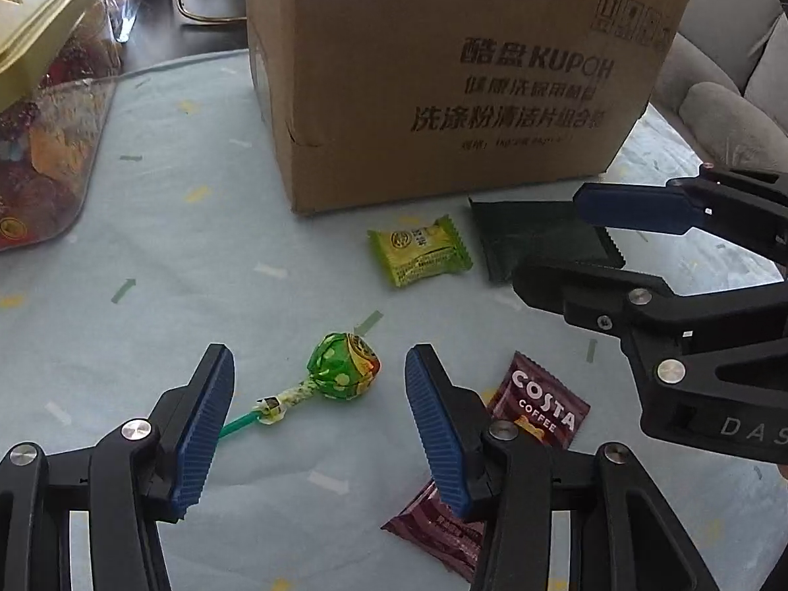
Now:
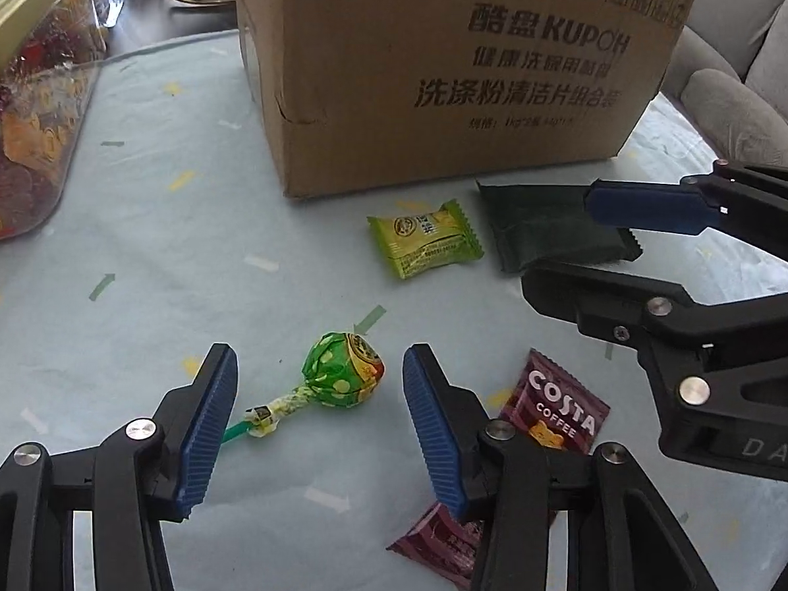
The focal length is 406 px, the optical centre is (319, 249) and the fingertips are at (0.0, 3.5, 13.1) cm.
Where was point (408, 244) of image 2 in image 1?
[403, 255]
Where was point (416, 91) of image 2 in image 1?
[412, 117]
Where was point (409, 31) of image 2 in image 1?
[406, 65]
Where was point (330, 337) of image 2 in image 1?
[332, 336]
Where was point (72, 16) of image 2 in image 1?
[89, 32]
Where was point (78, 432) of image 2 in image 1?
[99, 424]
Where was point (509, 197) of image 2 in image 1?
[499, 213]
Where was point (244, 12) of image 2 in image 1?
[256, 39]
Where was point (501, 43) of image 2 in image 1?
[491, 72]
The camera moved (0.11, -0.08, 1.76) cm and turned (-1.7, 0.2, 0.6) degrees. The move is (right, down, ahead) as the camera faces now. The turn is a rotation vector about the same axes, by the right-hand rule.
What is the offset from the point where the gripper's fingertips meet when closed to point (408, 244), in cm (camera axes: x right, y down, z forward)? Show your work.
Same point in image 1: (403, 255)
Lens distortion: small
Without the rotation = (403, 255) rotated by (1.7, -0.2, -0.6) degrees = (402, 242)
Parallax in x = 402 - 408 = -6 px, too small to triangulate
Depth: about 16.0 cm
Right of the camera = (x - centre x) * depth / focal length = (408 - 319) * 16.0 / 406 = 3.5 cm
Down from the camera = (y - centre y) * depth / focal length = (244 - 249) * 16.0 / 406 = -0.2 cm
Offset = (right, down, depth) - fingertips = (3.5, -0.2, 16.0) - (0.0, 3.5, 13.1) = (3.5, -3.7, 2.9) cm
Between the fingers? no
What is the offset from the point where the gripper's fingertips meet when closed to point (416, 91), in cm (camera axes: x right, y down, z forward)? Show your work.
Same point in image 1: (412, 117)
Lens distortion: too large to triangulate
Depth: about 14.4 cm
Right of the camera: about 3.7 cm
Down from the camera: about -6.0 cm
Offset = (right, down, depth) - fingertips = (3.7, -6.0, 14.4) - (0.0, 3.5, 13.1) = (3.7, -9.5, 1.3) cm
Between the fingers? no
